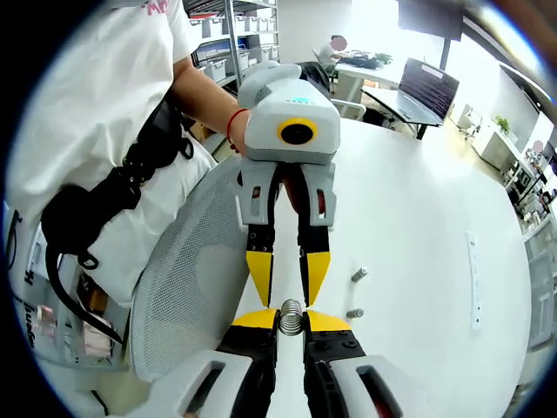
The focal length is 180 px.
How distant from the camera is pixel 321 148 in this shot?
130mm

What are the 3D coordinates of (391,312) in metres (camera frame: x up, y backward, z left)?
(-0.172, -0.287, -0.202)

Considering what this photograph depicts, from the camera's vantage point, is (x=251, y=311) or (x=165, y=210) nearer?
(x=165, y=210)

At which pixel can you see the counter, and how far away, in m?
[418, 227], 0.376 m

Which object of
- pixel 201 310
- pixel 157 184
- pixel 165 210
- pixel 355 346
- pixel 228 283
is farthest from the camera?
pixel 228 283

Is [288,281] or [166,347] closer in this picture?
[166,347]

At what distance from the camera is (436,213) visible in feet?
1.292

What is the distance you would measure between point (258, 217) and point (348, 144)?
0.522 meters

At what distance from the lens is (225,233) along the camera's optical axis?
34.5 cm

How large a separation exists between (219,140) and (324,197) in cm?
187.5

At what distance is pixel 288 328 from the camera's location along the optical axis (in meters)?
0.100

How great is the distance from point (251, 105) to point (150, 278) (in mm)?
264

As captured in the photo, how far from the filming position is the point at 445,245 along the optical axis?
0.344m

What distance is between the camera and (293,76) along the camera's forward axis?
4.25 inches

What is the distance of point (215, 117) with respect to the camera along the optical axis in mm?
209

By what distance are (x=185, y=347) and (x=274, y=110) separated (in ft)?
1.127

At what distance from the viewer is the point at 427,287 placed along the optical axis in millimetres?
299

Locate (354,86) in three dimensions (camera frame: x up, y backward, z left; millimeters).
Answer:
(1446, -1460, -719)
